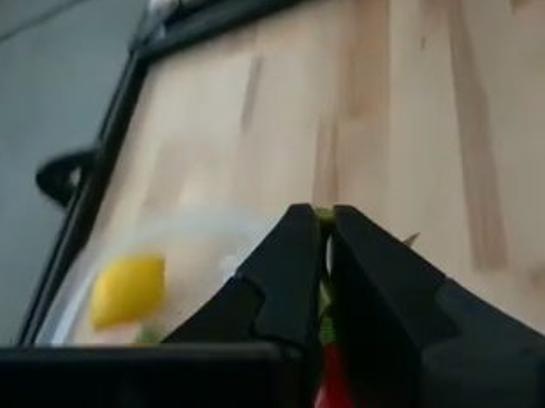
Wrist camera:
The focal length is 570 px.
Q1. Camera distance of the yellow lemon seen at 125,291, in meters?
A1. 0.365 m.

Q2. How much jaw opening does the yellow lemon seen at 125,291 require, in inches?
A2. 1.9 in.

